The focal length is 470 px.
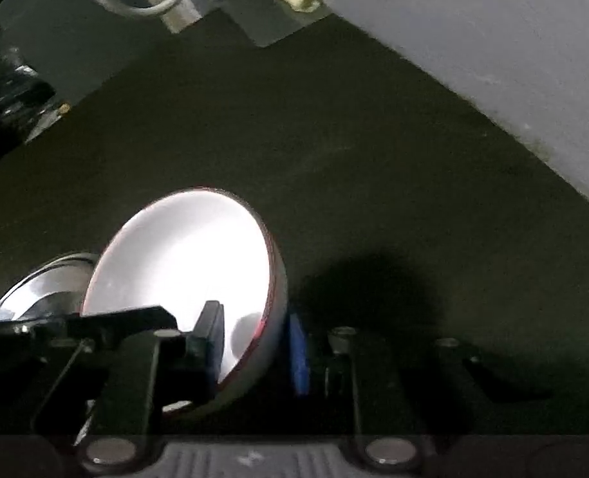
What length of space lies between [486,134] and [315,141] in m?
0.118

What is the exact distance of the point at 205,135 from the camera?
0.387 metres

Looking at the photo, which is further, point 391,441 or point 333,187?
point 333,187

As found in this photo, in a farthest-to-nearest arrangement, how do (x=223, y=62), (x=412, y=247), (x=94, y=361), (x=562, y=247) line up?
(x=223, y=62), (x=412, y=247), (x=562, y=247), (x=94, y=361)

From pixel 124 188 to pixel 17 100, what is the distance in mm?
1402

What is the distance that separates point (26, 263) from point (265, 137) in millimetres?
254

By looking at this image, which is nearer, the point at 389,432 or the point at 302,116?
the point at 389,432

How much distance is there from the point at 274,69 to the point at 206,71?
0.294 feet

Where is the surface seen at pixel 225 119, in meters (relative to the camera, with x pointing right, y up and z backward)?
(-0.057, 0.100, -0.388)

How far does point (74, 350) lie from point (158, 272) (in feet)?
0.325

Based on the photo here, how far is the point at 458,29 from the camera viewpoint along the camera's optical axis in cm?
24.2

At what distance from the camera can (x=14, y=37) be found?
931 mm

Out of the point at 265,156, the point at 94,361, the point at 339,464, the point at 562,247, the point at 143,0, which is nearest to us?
the point at 339,464

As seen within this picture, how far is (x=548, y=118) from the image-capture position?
0.216 meters

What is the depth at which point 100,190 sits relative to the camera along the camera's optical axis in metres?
0.410

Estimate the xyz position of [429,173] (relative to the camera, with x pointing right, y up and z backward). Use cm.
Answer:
(7.9, 3.7, -27.2)

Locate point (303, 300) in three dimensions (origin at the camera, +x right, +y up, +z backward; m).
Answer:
(0.005, -0.033, -0.259)

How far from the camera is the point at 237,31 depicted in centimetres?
47.5

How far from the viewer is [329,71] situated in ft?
1.203

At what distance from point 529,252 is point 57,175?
17.68 inches

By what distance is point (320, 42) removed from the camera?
1.302 feet

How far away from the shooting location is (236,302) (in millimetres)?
164
